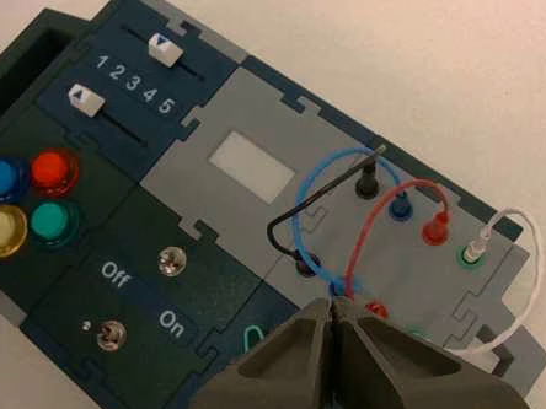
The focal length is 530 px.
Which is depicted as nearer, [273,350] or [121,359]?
[273,350]

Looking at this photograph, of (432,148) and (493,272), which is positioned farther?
(432,148)

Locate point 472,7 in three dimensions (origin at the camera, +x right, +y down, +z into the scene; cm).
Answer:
(16.5, -16.2, 42.6)

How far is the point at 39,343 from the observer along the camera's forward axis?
307mm

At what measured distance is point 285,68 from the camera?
43.5 cm

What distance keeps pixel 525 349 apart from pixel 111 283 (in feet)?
0.797

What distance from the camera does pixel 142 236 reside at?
31.6cm

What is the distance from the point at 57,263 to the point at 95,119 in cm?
9.5

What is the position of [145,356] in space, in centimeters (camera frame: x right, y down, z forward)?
(-7.1, 8.6, 29.4)

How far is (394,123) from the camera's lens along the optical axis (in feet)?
1.328

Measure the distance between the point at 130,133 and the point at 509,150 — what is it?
0.271 metres

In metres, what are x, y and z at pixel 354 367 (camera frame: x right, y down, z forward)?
(0.017, 0.034, 0.107)

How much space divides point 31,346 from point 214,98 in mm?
233

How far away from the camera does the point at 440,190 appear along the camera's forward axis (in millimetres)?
276

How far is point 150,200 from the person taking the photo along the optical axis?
0.322 meters

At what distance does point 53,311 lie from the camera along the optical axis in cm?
31.2

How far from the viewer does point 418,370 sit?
90 mm

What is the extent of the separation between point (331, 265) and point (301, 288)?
2.1 centimetres

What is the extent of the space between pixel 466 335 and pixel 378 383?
20.9cm

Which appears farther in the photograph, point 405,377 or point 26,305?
point 26,305

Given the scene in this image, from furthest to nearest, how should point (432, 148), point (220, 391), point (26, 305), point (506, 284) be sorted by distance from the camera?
point (432, 148) > point (26, 305) > point (506, 284) > point (220, 391)

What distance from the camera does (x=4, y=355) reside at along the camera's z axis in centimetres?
39.8

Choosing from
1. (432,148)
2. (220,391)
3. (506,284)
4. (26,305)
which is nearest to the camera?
(220,391)
